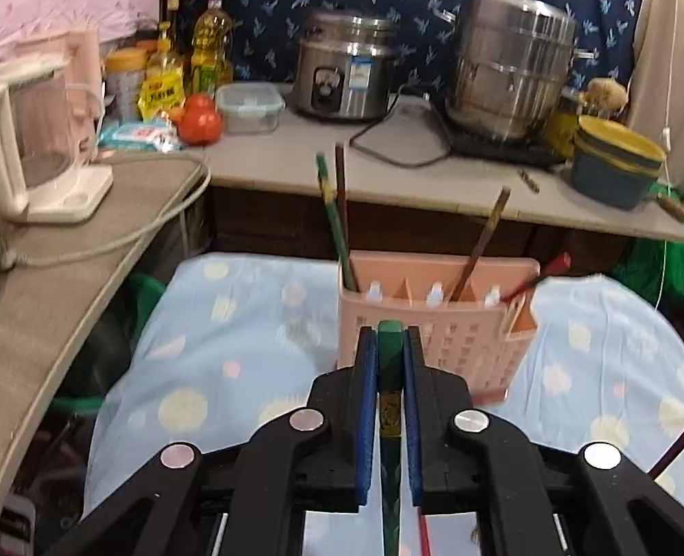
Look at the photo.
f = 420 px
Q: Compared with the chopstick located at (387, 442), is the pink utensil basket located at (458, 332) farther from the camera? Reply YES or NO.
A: YES
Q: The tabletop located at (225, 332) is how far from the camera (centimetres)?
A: 47 cm, roughly.
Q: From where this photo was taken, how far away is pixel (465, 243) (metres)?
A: About 0.89 m.
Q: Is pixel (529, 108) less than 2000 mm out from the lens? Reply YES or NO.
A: YES
